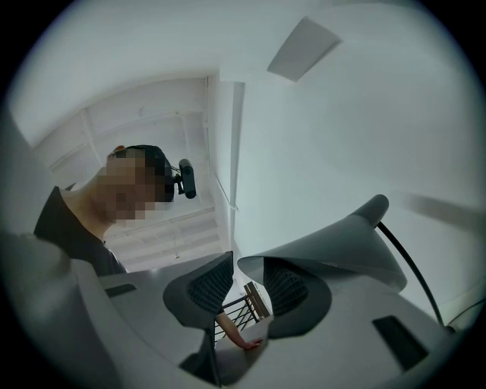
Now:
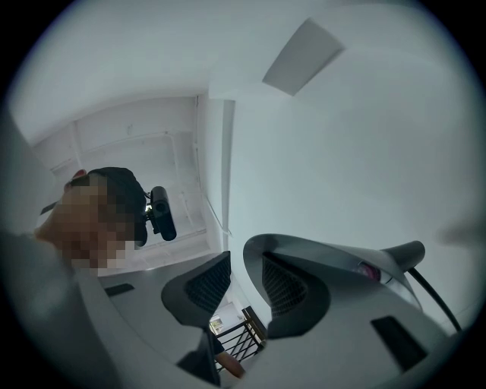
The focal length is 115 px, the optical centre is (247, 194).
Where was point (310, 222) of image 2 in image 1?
[305, 192]
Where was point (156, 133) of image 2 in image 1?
[167, 114]
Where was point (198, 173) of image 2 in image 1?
[208, 152]
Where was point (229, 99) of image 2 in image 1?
[239, 81]
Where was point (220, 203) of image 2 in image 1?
[229, 180]
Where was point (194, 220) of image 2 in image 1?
[203, 198]
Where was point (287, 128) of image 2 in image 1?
[289, 111]
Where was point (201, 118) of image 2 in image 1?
[211, 98]
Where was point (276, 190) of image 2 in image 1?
[279, 165]
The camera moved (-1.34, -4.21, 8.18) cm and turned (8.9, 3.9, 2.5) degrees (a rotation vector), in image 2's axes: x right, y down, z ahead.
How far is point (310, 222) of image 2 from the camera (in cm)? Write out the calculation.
Match in image 1: (305, 192)
Lens distortion: too large to triangulate
Estimated depth ≈ 35.6 cm
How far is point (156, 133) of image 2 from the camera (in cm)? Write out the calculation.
Match in image 1: (167, 114)
Lens distortion: too large to triangulate
Estimated depth ≈ 106.5 cm
